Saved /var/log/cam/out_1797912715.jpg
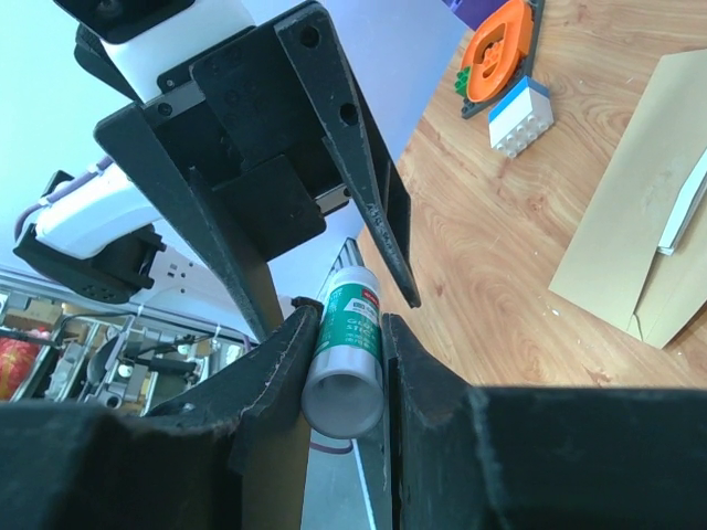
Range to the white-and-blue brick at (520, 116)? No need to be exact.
20 in.
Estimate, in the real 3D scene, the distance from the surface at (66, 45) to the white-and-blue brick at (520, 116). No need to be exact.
27 in.
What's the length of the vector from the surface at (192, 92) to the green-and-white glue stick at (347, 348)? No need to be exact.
6 in.
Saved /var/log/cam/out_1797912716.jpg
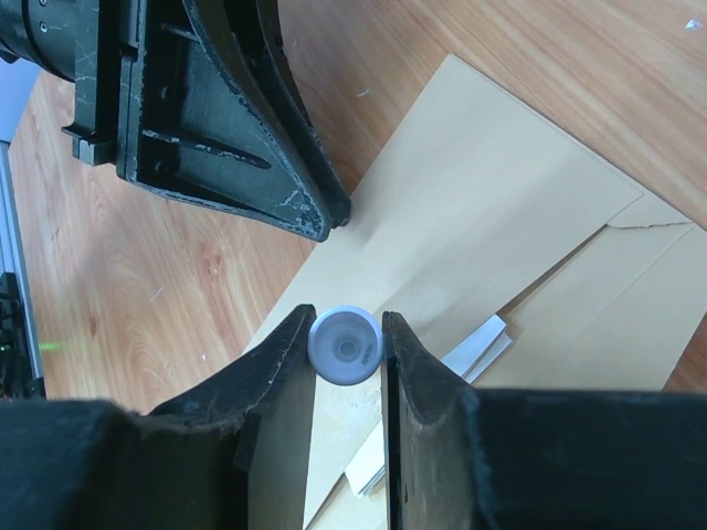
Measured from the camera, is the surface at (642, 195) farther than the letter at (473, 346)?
No.
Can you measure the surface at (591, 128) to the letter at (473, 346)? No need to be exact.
3 in.
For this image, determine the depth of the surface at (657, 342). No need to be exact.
5 in.
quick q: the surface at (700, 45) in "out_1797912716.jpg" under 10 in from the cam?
Yes.
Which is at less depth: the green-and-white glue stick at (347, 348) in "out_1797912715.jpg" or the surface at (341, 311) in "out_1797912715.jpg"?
The green-and-white glue stick at (347, 348) in "out_1797912715.jpg".
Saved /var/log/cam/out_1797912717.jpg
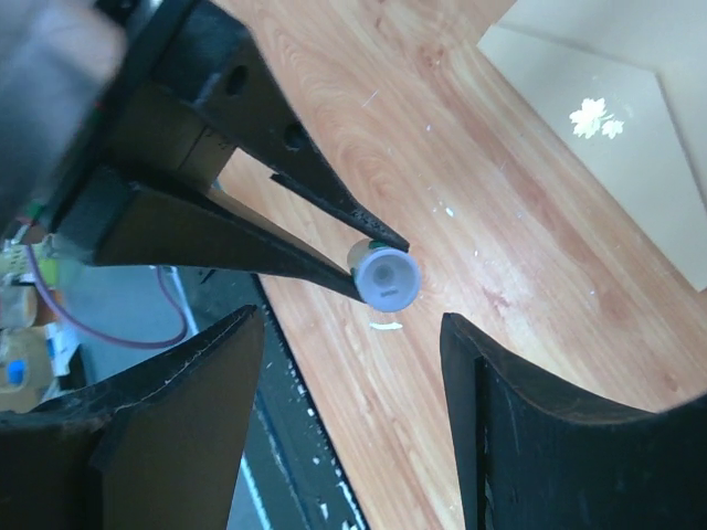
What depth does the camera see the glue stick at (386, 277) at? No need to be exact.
6 in.
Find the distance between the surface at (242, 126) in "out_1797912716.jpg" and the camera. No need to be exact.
7 in.
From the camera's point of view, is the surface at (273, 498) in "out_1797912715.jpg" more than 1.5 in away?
Yes.
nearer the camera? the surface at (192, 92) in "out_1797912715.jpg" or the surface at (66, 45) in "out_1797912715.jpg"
The surface at (192, 92) in "out_1797912715.jpg".
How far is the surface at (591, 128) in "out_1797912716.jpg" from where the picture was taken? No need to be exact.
6 in.
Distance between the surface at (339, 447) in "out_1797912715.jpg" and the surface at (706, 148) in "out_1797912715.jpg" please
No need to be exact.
23 in.
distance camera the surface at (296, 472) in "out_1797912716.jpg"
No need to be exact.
4 in.
